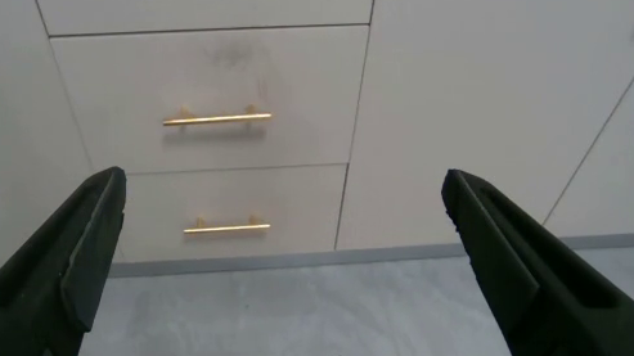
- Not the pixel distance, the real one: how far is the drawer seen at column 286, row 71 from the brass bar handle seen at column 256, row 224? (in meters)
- ~0.267 m
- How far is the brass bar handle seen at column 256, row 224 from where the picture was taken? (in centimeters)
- ~68.0 cm
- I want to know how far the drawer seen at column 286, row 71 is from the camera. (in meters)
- ~0.504 m
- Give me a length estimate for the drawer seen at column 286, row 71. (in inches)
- ~14.0 in
